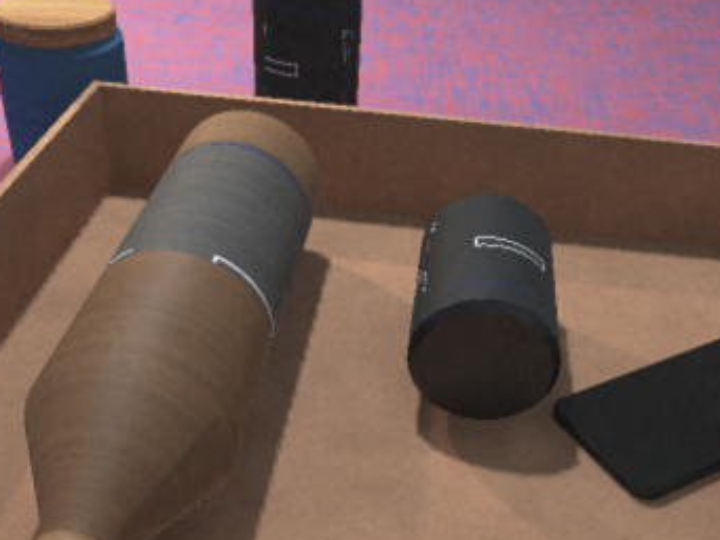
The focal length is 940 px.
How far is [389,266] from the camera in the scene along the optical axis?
58.5 centimetres

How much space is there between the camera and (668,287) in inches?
22.83

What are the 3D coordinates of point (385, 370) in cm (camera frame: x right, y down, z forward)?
(1.4, 5.4, 50.0)

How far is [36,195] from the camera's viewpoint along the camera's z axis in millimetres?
535

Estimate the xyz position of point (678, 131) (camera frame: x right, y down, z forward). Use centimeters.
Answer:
(26.5, -11.4, 78.3)

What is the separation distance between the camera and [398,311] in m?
0.55

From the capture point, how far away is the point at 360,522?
0.41m

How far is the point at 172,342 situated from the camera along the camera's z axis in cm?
37.5

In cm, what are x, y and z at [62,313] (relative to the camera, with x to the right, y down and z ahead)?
(-16.6, 2.5, 52.9)

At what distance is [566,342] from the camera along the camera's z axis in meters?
0.53

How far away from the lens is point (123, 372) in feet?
1.18

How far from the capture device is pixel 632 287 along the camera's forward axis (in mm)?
578
